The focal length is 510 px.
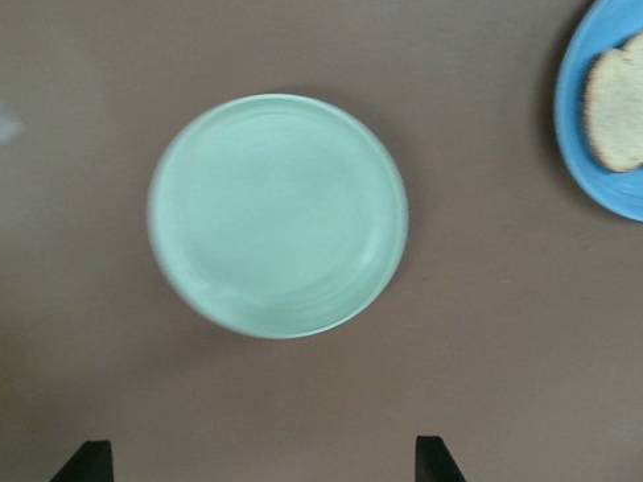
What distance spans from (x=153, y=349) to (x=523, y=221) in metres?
0.345

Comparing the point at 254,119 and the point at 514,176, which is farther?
the point at 514,176

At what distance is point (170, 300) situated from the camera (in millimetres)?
450

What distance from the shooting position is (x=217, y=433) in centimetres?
49.8

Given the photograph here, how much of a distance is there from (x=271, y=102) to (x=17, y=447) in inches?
17.16

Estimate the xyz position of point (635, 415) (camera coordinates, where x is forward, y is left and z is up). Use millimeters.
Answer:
(489, -298, -166)

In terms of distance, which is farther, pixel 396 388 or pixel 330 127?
pixel 396 388

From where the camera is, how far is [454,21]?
0.379m

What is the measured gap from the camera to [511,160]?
411 mm

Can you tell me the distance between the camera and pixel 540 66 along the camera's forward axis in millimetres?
388

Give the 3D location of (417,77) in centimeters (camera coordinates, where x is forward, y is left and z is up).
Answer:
(39.1, -7.2, 12.3)

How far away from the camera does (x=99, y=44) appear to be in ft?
1.251

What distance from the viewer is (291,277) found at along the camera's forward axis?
436 millimetres

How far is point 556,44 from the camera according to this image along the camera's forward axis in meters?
0.383

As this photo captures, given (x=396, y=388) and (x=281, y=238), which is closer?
(x=281, y=238)

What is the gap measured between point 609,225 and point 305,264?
0.827 ft

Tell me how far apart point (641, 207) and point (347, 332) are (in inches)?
9.99
